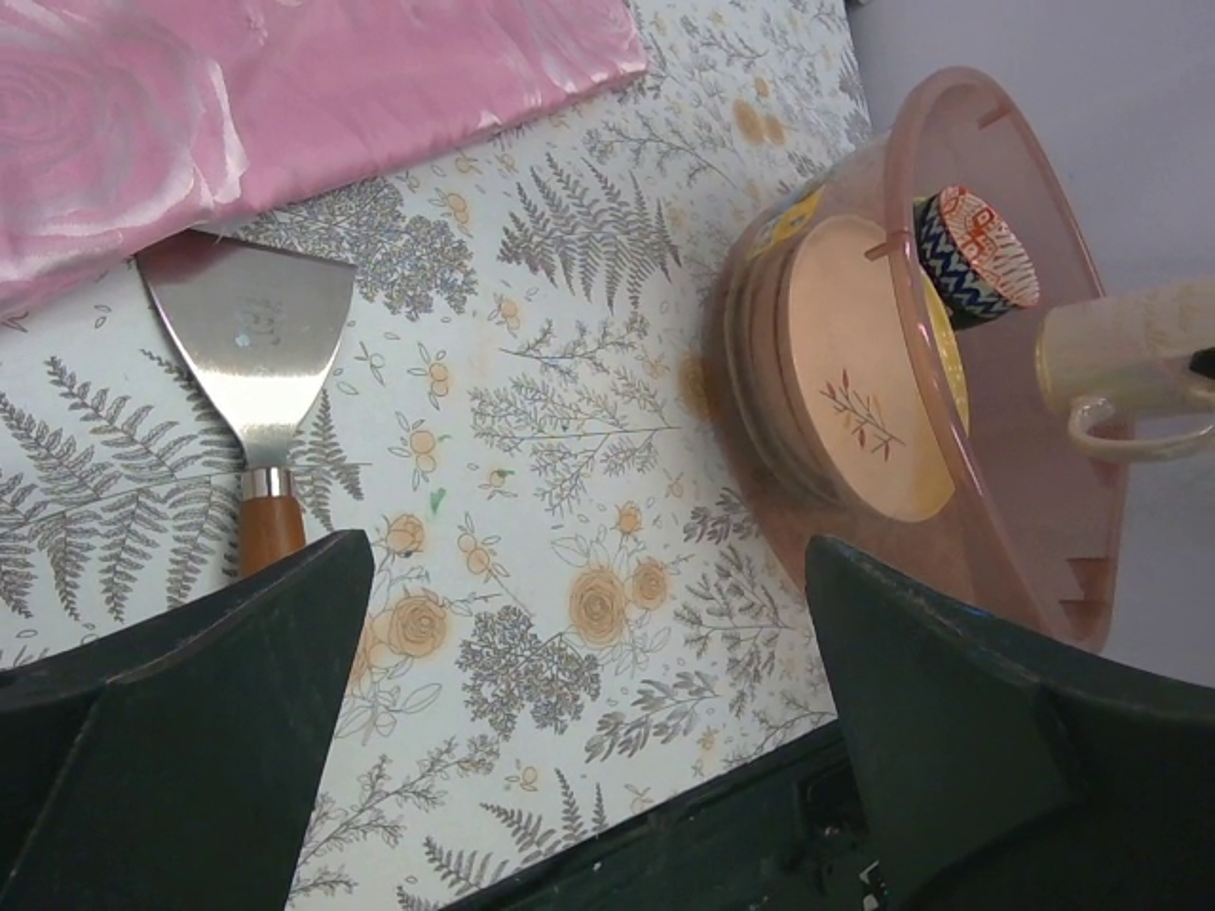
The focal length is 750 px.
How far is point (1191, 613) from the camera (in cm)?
62.8
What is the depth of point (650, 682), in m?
0.406
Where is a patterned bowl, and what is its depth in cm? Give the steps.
Location: (980, 270)
Edges: (940, 192), (1002, 314)
Size in the image = √((1002 − 940)² + (314 − 192)²) = 137 px
Actual size ≈ 10.7 cm
Distance = focal length × actual size / size in the image = 750 × 10.7 / 137 = 58.6 cm
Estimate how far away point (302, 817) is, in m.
0.117
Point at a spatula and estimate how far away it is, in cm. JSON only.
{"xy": [255, 314], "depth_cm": 29.8}
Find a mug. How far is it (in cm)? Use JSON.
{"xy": [1115, 355], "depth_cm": 47.3}
